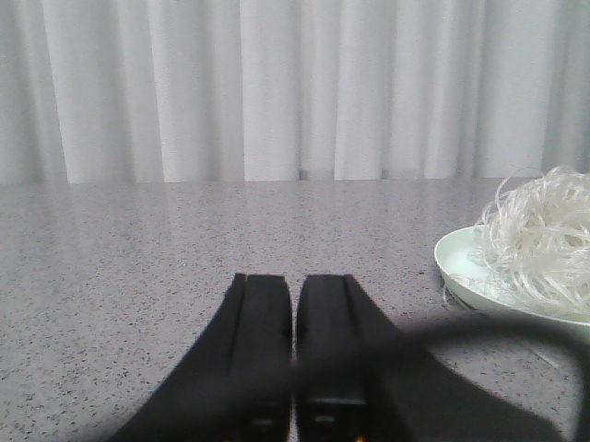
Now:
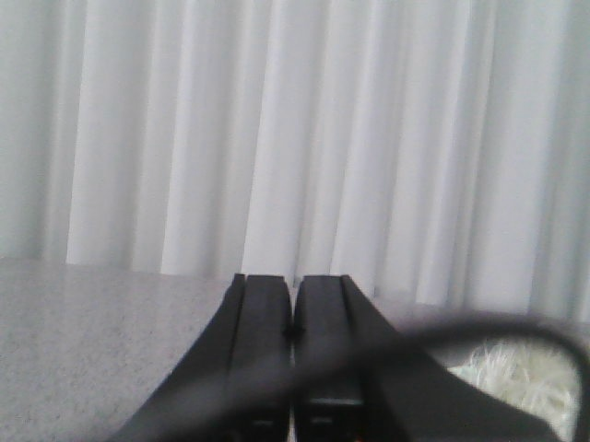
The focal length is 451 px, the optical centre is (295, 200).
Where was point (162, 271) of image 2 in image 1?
[165, 178]
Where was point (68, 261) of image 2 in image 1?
[69, 180]
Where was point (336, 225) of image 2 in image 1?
[337, 109]
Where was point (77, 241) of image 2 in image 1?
[74, 159]
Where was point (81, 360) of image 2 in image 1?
[95, 265]
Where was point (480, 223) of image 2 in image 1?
[489, 87]
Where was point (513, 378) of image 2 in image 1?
[531, 226]
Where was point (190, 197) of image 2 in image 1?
[179, 99]
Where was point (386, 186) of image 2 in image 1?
[386, 59]
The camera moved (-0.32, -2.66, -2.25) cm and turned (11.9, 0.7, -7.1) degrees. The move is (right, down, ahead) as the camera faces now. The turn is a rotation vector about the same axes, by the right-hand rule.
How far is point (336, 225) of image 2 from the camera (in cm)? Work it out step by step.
In image 1: (337, 109)
Lens distortion: small
Corrected for the turn = (337, 109) rotated by (-11.9, -0.7, 7.1) degrees = (336, 209)
Parallax in y = 209 - 225 = -16 px
Pixels from centre = 209 - 200 = 9 px
Depth = (focal length * move down - pixels from centre * move ahead) / parallax = (451 * (-2.66) - 9 * (-2.25)) / (-16) = (-1199.66 - (-20.25)) / (-16) = -1179.41 / (-16) = 73.7 cm
